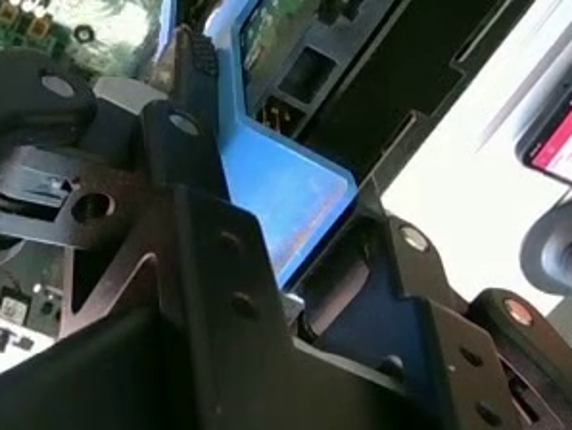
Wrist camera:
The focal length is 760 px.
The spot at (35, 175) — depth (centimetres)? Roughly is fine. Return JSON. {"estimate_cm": 10}
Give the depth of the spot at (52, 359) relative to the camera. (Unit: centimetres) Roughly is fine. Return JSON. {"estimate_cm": 7}
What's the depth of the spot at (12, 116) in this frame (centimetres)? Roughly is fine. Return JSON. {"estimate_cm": 9}
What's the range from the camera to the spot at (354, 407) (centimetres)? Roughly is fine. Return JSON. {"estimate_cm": 9}
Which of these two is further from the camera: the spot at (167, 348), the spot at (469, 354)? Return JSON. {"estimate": "spot at (469, 354)"}
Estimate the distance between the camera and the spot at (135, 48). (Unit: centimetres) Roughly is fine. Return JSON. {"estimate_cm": 42}
